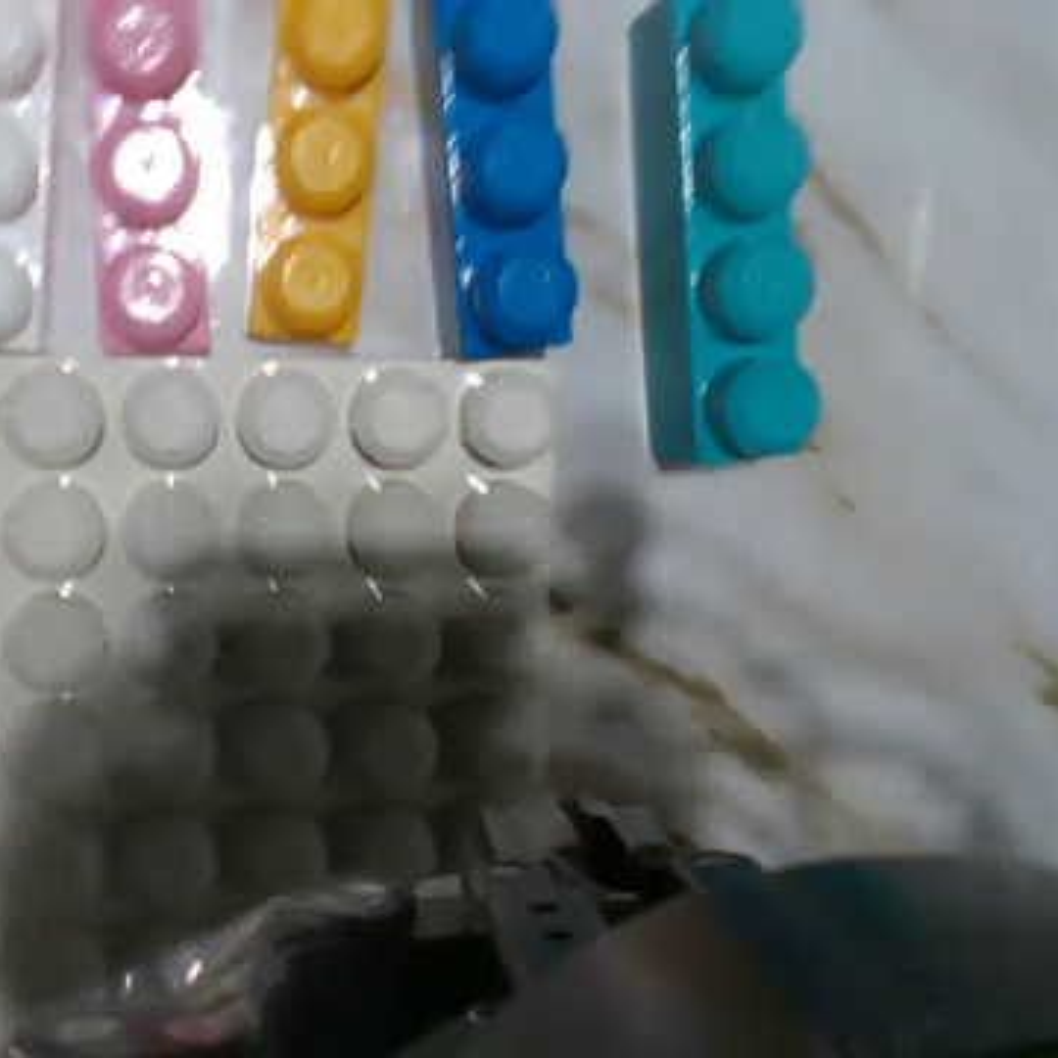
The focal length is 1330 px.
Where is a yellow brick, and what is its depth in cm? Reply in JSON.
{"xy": [310, 204], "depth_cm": 35.0}
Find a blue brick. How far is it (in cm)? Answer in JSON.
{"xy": [721, 157], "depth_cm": 34.9}
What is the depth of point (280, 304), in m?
0.35
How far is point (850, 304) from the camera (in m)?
0.41
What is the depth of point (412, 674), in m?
0.37
